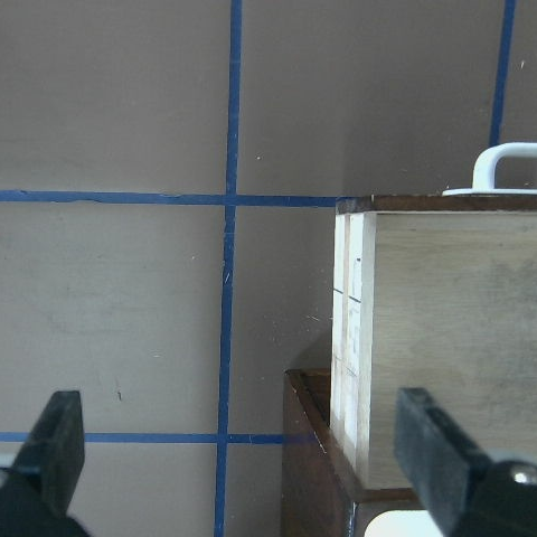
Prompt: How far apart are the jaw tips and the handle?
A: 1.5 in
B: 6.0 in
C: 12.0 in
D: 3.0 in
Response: C

